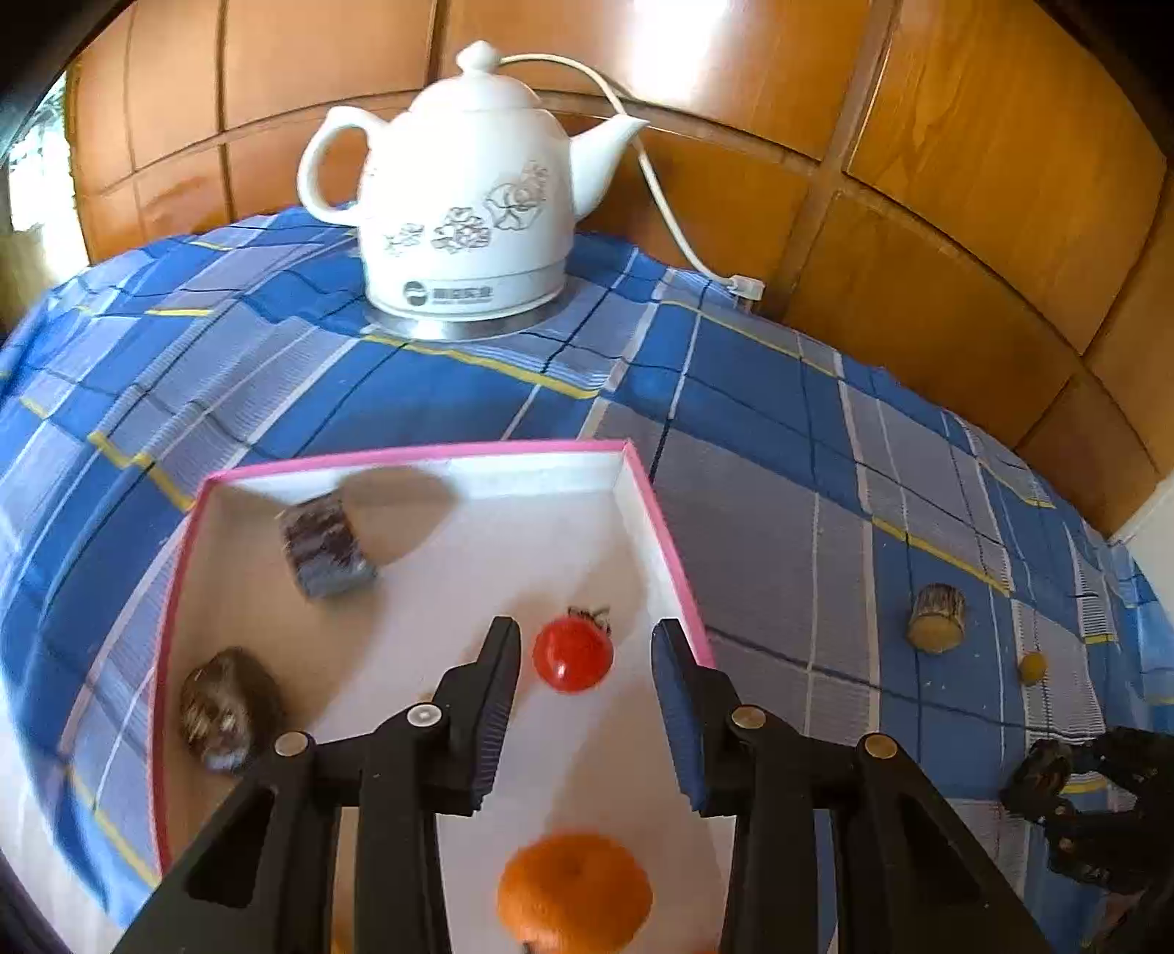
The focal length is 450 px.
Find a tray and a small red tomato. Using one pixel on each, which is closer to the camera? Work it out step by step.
Tray: at (527, 531), depth ~ 18.2 cm
Small red tomato: at (572, 647), depth ~ 13.5 cm
Comparison: 13.5 < 18.2
Answer: small red tomato
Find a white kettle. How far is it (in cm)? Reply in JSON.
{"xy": [475, 187], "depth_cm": 19.2}
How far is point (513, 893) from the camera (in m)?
0.082
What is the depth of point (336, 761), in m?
0.064
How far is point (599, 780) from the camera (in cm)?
13.0
